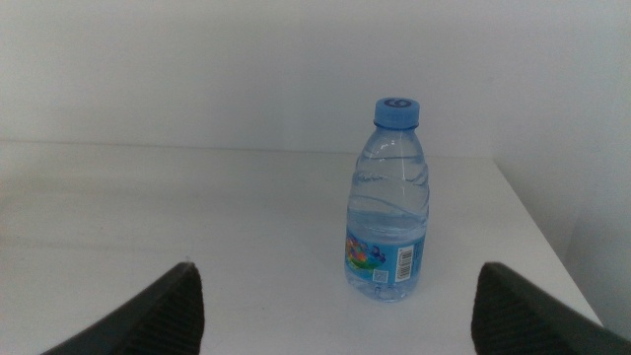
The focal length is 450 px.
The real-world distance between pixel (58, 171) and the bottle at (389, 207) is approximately 462 millimeters.
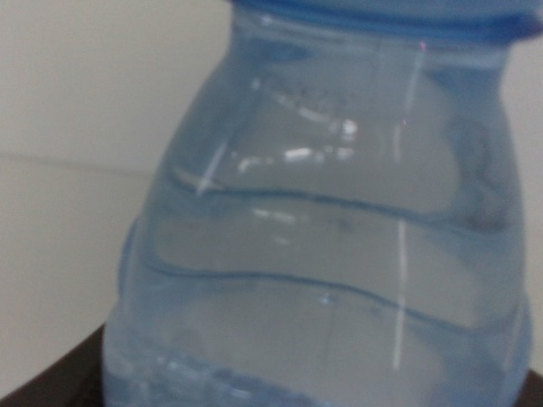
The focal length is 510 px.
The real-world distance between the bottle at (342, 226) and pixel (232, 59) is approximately 139 millimeters.
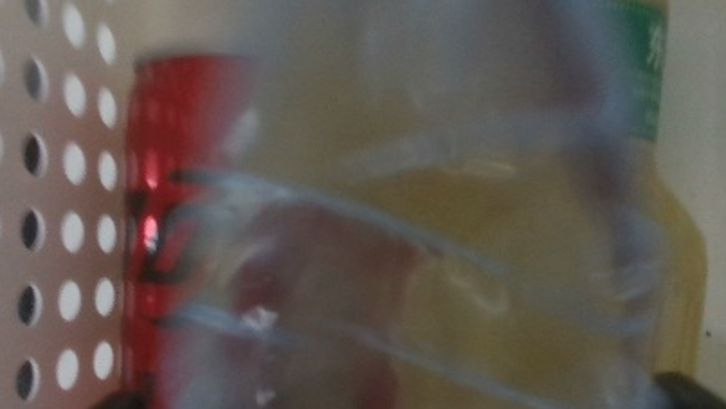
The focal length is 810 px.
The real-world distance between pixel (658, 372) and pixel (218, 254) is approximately 97 millimeters.
